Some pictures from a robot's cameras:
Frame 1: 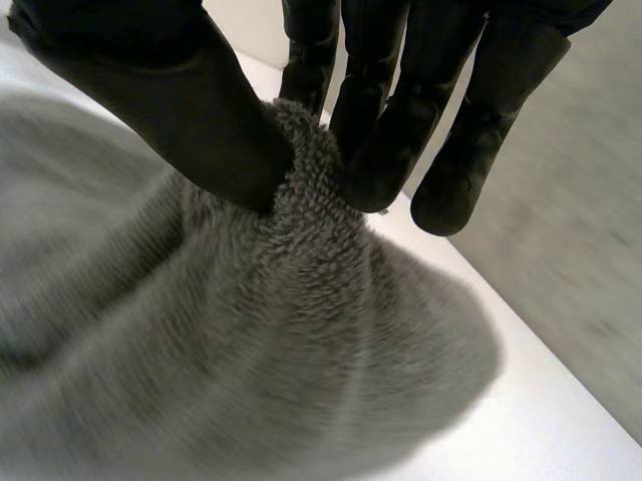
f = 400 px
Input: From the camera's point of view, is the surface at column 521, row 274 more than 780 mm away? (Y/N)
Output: N
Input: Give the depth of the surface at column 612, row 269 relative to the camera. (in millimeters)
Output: 511
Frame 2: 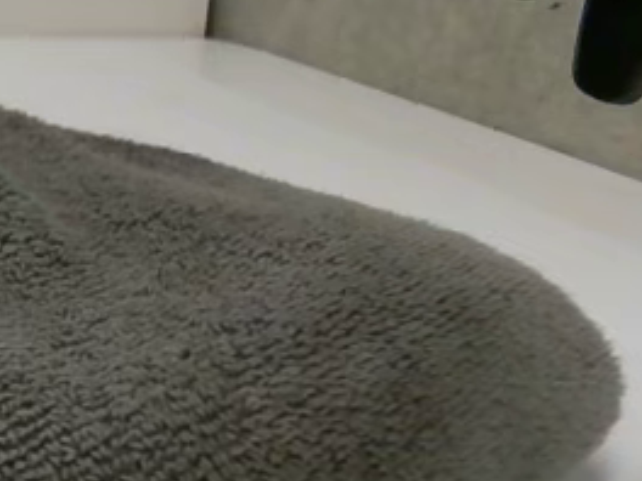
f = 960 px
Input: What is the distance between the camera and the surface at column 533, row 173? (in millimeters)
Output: 669
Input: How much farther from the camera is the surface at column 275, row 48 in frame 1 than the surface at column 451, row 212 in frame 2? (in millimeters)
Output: 277
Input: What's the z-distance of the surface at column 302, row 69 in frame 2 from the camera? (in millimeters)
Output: 854
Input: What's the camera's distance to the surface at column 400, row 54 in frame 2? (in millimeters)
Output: 814
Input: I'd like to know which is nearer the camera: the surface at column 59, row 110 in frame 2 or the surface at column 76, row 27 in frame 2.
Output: surface at column 59, row 110 in frame 2
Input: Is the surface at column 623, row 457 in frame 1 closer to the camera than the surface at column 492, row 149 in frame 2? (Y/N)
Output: Y
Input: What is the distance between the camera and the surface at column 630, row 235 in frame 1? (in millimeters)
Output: 500
